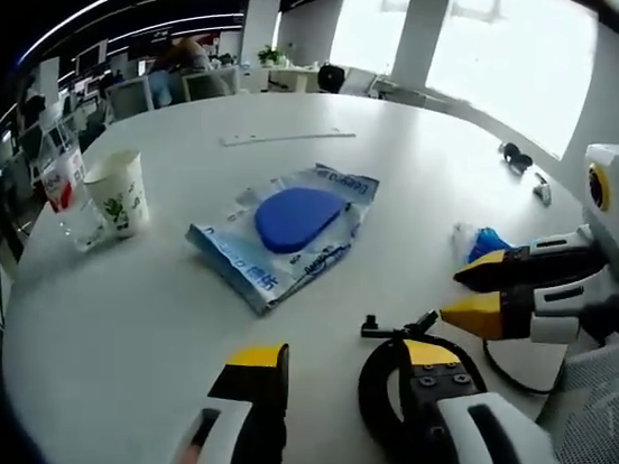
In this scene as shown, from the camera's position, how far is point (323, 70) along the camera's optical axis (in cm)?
208.1

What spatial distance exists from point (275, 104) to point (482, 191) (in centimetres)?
64.9

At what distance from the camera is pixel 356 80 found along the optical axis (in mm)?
2069

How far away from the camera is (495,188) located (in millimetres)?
437

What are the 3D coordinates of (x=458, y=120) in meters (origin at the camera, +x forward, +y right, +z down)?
(1.259, 0.985, -0.788)

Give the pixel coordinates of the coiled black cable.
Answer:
[381,389]

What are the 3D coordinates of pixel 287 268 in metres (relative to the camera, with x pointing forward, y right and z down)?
(0.201, -0.019, 0.031)

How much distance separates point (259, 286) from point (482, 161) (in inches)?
30.06

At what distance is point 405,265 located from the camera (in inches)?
8.86

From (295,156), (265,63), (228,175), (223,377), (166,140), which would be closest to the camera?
(223,377)

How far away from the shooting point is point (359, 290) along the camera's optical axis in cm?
19.7

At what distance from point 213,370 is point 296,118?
0.59 metres

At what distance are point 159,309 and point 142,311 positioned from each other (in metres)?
0.02

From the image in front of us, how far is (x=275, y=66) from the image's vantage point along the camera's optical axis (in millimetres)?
2732

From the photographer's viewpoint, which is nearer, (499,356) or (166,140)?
(499,356)

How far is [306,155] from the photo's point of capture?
15.53 inches

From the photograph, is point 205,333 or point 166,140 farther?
point 166,140

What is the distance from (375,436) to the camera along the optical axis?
107 mm
